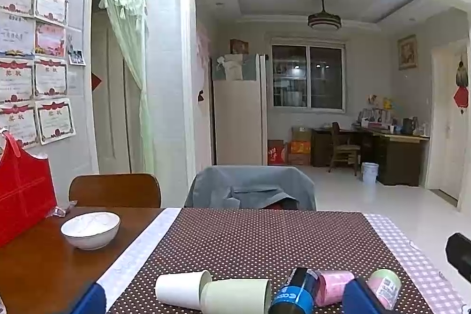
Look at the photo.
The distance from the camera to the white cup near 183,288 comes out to 18.4 inches.
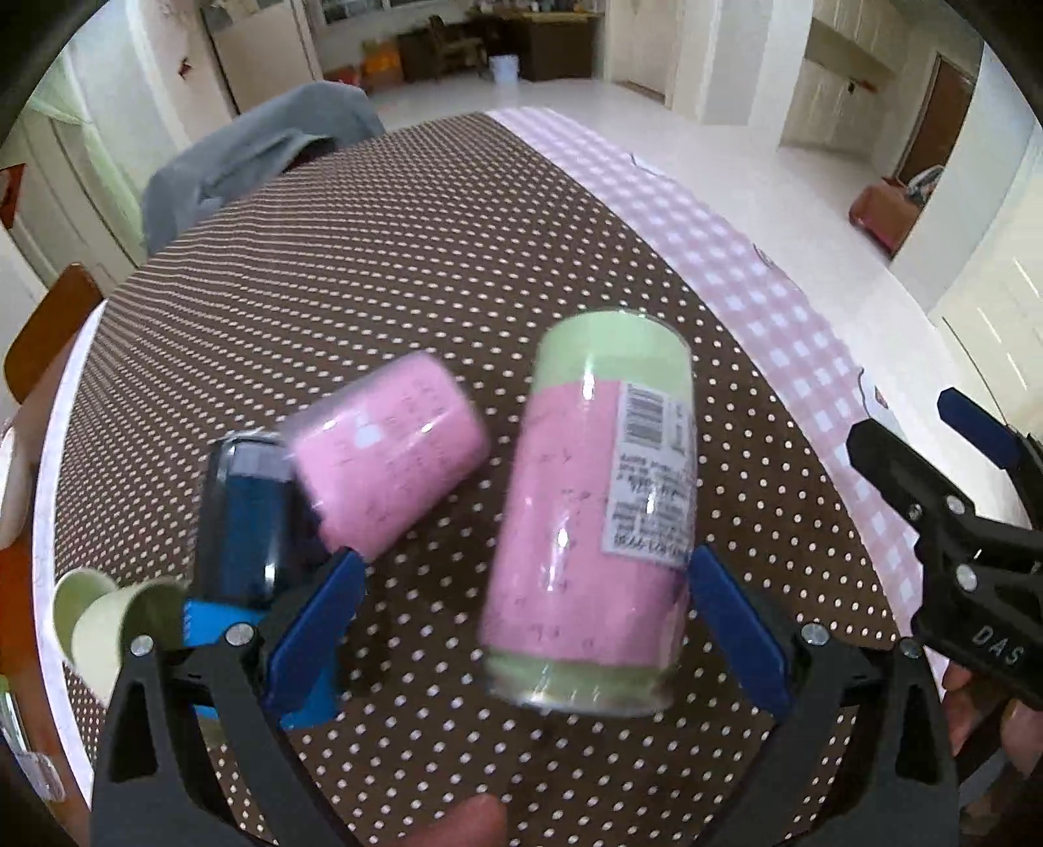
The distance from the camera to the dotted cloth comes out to 9.3 inches.
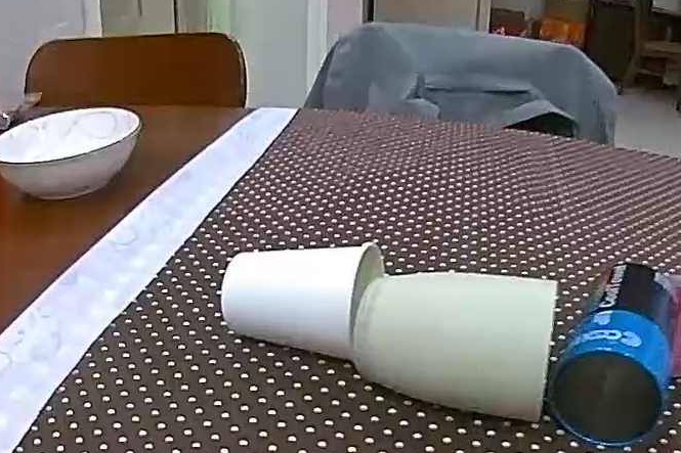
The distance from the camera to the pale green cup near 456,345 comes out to 12.4 inches.
